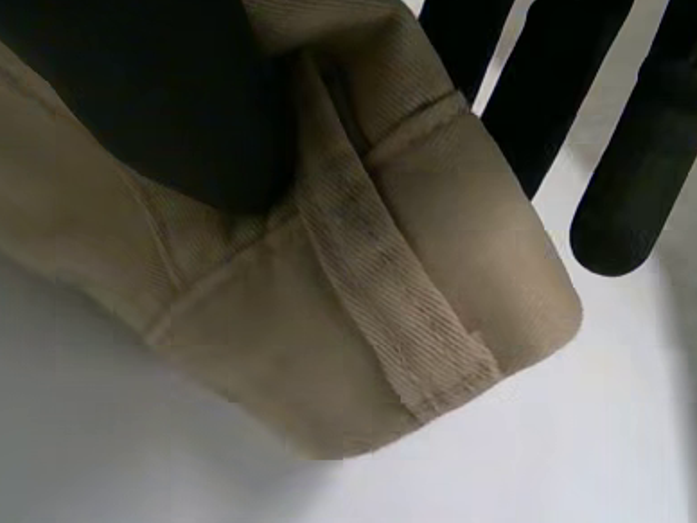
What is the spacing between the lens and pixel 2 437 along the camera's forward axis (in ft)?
0.47

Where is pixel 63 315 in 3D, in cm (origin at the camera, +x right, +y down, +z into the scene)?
(-6.3, 1.2, 16.2)

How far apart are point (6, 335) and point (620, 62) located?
1.885 ft

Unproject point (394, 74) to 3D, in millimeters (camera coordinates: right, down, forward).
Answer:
(7, -29, 109)

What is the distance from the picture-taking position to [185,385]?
0.580ft

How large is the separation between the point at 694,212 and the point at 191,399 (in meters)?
0.59

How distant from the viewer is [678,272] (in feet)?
2.17

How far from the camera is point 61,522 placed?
0.14m

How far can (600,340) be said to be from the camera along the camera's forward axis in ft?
1.23

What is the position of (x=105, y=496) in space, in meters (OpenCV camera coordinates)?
(-0.050, 0.049, 0.150)

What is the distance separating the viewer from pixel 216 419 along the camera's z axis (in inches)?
6.99

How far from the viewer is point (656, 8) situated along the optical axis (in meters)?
0.57

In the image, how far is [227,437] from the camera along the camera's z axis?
0.18m

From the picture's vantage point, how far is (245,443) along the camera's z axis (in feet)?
0.59
